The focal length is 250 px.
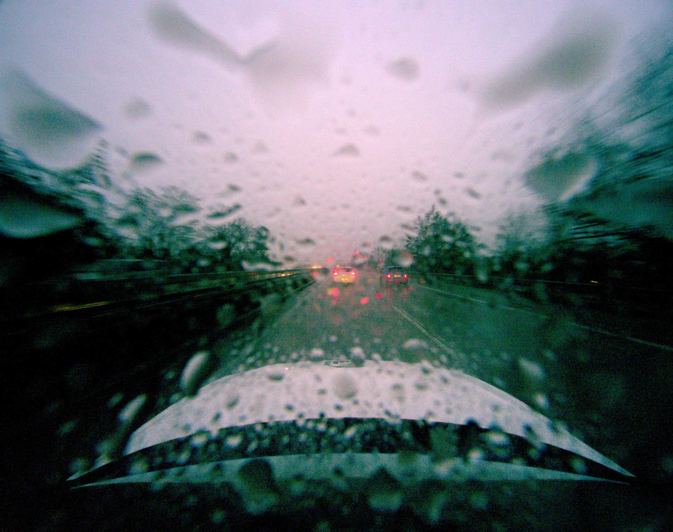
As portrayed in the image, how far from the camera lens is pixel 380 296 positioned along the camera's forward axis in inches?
687

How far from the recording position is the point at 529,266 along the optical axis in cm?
1939

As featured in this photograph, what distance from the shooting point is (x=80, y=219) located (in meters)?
19.3

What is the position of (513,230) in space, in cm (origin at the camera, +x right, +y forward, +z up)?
(1562, 2276, 304)

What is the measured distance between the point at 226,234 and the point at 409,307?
37523 millimetres

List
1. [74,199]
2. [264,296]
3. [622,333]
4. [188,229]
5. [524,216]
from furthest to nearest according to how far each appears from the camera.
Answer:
1. [188,229]
2. [524,216]
3. [74,199]
4. [264,296]
5. [622,333]

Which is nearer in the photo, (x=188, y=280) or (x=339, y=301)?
(x=188, y=280)

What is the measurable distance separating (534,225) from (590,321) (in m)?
15.1

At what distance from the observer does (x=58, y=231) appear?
67.2 ft

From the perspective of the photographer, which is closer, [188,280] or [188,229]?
[188,280]

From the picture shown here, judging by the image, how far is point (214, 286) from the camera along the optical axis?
8.63 m

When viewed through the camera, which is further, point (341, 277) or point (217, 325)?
point (341, 277)

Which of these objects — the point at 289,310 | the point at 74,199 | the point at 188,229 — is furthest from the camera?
the point at 188,229

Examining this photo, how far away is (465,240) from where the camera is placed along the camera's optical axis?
37877 millimetres

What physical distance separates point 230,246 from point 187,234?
16177 millimetres

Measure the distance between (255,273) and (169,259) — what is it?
23.8 m

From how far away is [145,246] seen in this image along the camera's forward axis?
25.6 meters

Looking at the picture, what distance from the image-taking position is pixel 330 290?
1823cm

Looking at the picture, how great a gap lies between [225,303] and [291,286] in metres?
7.42

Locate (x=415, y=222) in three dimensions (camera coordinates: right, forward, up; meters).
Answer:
(12.71, 43.26, 7.08)

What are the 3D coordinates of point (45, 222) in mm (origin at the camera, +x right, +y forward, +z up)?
(-20271, 17261, 2832)

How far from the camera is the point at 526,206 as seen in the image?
23.9 meters

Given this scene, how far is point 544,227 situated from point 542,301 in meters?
6.66
